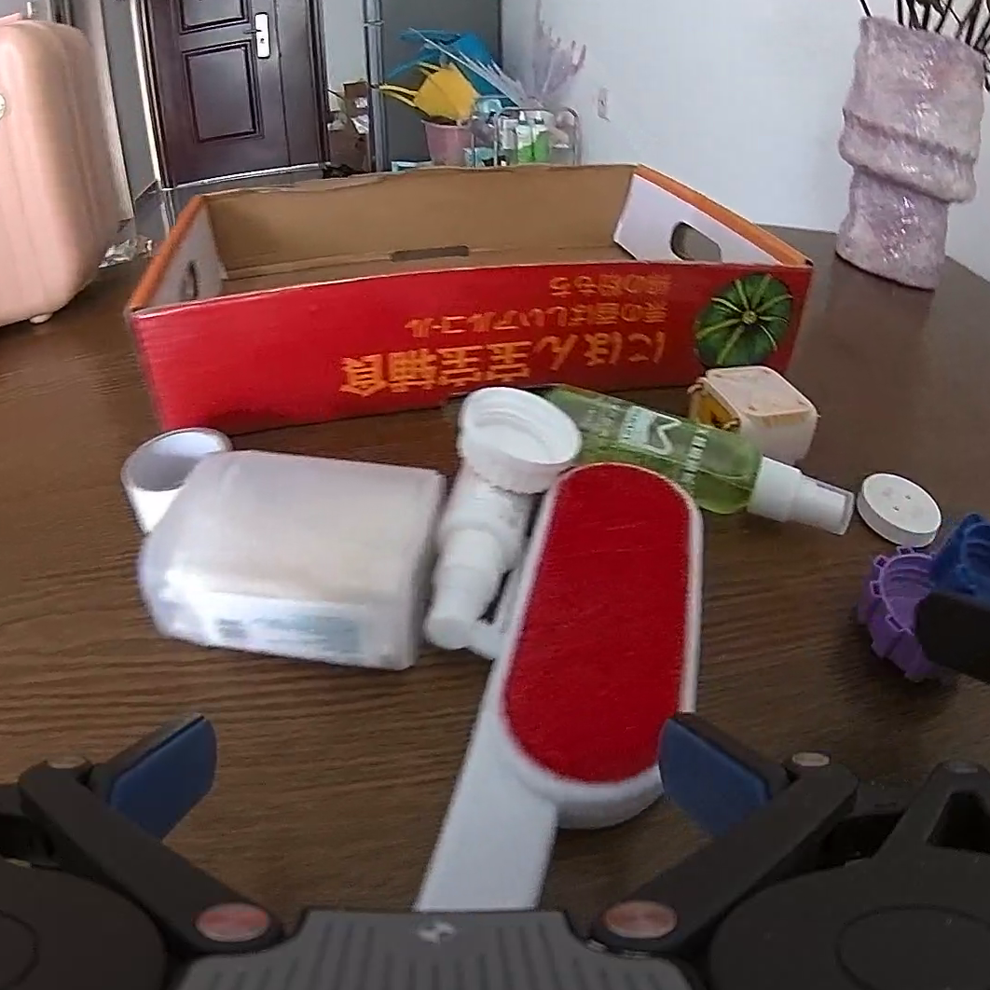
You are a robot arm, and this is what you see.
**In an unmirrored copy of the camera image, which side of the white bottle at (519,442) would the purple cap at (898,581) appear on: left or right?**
right

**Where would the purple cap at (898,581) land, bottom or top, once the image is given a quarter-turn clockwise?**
bottom

